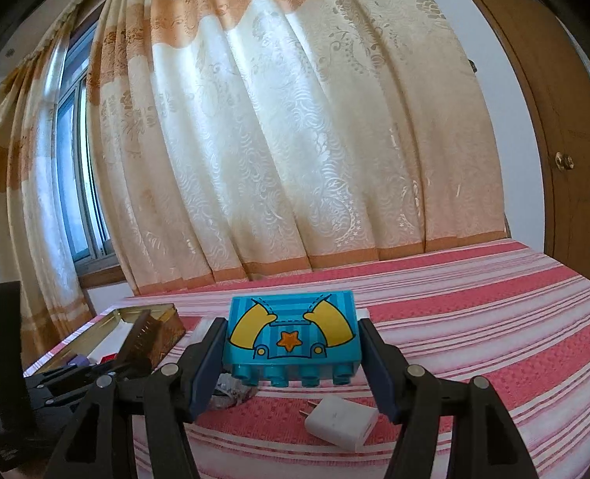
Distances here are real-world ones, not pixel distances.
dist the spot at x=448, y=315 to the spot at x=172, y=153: 618 millimetres
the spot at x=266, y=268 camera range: 553 millimetres
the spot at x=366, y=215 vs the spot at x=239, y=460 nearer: The spot at x=239, y=460
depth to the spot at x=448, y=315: 255 millimetres
